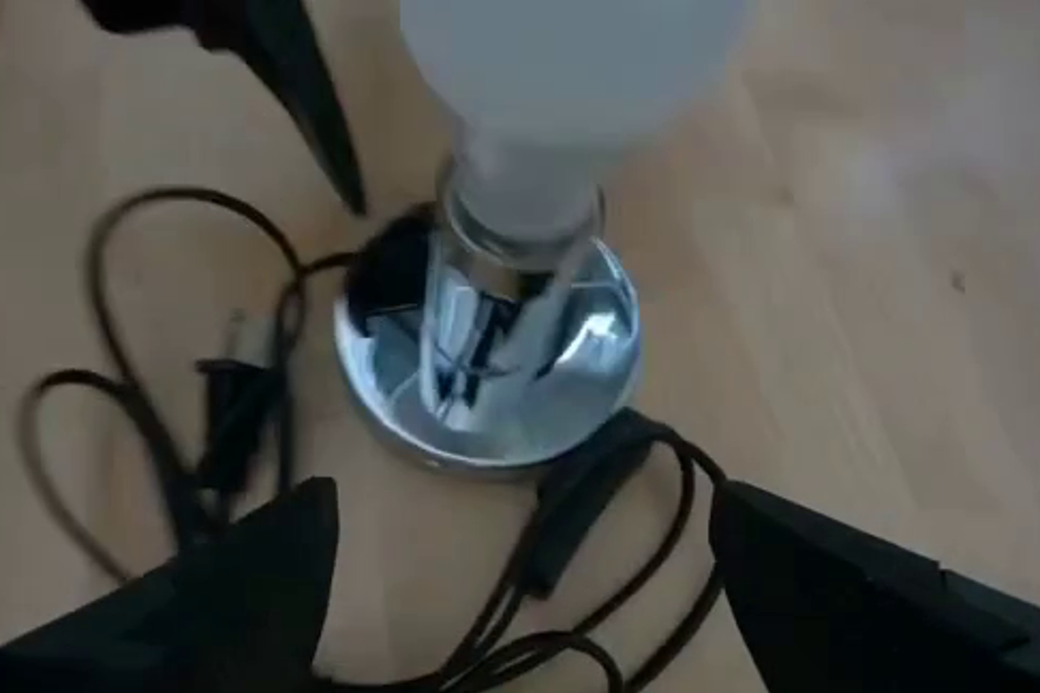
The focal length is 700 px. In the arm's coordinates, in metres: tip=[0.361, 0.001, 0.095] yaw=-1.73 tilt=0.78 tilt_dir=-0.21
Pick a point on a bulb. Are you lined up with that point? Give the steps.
Bulb: pixel (570, 60)
Where the gripper would land if it went straight down: (471, 592)
Offset right in the picture ≈ 0.003 m
Offset up in the picture ≈ 0.051 m
Picture right, in the arm's axes = (cos(yaw), sin(yaw)) = (cos(-1.73), sin(-1.73)) = (-0.159, -0.987)
Picture up, in the arm's axes = (-sin(yaw), cos(yaw)) = (0.987, -0.159)
Move = offset right × picture right + offset up × picture up = 0.003 × (-0.159, -0.987) + 0.051 × (0.987, -0.159) = (0.050, -0.011) m
Goal = tip + move = (0.361, 0.001) + (0.050, -0.011) = (0.411, -0.010) m
Distance to move = √(0.050² + (-0.011)²) = 0.051 m
Lined up (within 0.02 m)? 0.051 ≥ 0.02, so no
